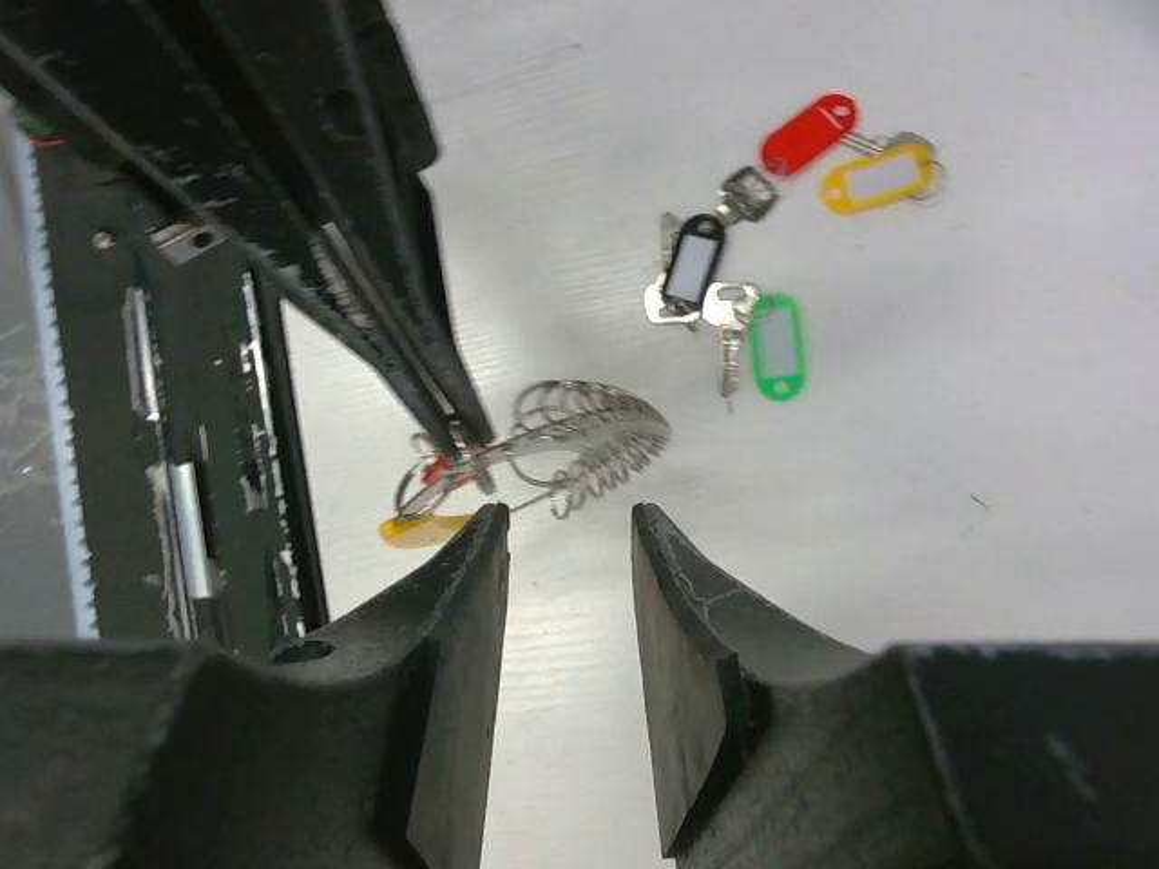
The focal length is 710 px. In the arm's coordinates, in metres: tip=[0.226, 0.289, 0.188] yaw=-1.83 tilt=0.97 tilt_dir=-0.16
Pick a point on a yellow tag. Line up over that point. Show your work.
Yellow tag: pixel (871, 181)
Where the gripper would land: (631, 502)
Gap right in the image ~ 0.109 m
Gap up in the image ~ 0.143 m
Image right, in the arm's axes = (cos(yaw), sin(yaw)) = (cos(-1.83), sin(-1.83)) = (-0.256, -0.967)
Image up, in the arm's axes = (-sin(yaw), cos(yaw)) = (0.967, -0.256)
Move = gap right * image right + gap up * image up = 0.109 * (-0.256, -0.967) + 0.143 * (0.967, -0.256) = (0.110, -0.142) m
Target = tip + move = (0.226, 0.289) + (0.110, -0.142) = (0.336, 0.147) m
Length of the move = sqrt(0.110**2 + (-0.142)**2) = 0.180 m
Already lined up (within 0.02 m)? 0.180 >= 0.02, so no
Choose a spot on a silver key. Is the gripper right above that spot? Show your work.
Silver key: pixel (747, 194)
Where the gripper would land: (631, 502)
Gap right in the image ~ 0.054 m
Gap up in the image ~ 0.140 m
Image right, in the arm's axes = (cos(yaw), sin(yaw)) = (cos(-1.83), sin(-1.83)) = (-0.256, -0.967)
Image up, in the arm's axes = (-sin(yaw), cos(yaw)) = (0.967, -0.256)
Move = gap right * image right + gap up * image up = 0.054 * (-0.256, -0.967) + 0.140 * (0.967, -0.256) = (0.122, -0.088) m
Target = tip + move = (0.226, 0.289) + (0.122, -0.088) = (0.348, 0.201) m
Length of the move = sqrt(0.122**2 + (-0.088)**2) = 0.150 m
Lined up (within 0.02 m)? 0.150 >= 0.02, so no
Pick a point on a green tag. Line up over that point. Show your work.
Green tag: pixel (774, 330)
Where the gripper would land: (631, 502)
Gap right in the image ~ 0.064 m
Gap up in the image ~ 0.077 m
Image right, in the arm's axes = (cos(yaw), sin(yaw)) = (cos(-1.83), sin(-1.83)) = (-0.256, -0.967)
Image up, in the arm's axes = (-sin(yaw), cos(yaw)) = (0.967, -0.256)
Move = gap right * image right + gap up * image up = 0.064 * (-0.256, -0.967) + 0.077 * (0.967, -0.256) = (0.058, -0.082) m
Target = tip + move = (0.226, 0.289) + (0.058, -0.082) = (0.284, 0.207) m
Length of the move = sqrt(0.058**2 + (-0.082)**2) = 0.100 m
Already lined up (within 0.02 m)? 0.100 >= 0.02, so no
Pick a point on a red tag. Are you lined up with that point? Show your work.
Red tag: pixel (819, 127)
Where the gripper would land: (631, 502)
Gap right in the image ~ 0.087 m
Gap up in the image ~ 0.169 m
Image right, in the arm's axes = (cos(yaw), sin(yaw)) = (cos(-1.83), sin(-1.83)) = (-0.256, -0.967)
Image up, in the arm's axes = (-sin(yaw), cos(yaw)) = (0.967, -0.256)
Move = gap right * image right + gap up * image up = 0.087 * (-0.256, -0.967) + 0.169 * (0.967, -0.256) = (0.141, -0.127) m
Target = tip + move = (0.226, 0.289) + (0.141, -0.127) = (0.367, 0.162) m
Length of the move = sqrt(0.141**2 + (-0.127)**2) = 0.190 m
Lined up (within 0.02 m)? 0.190 >= 0.02, so no
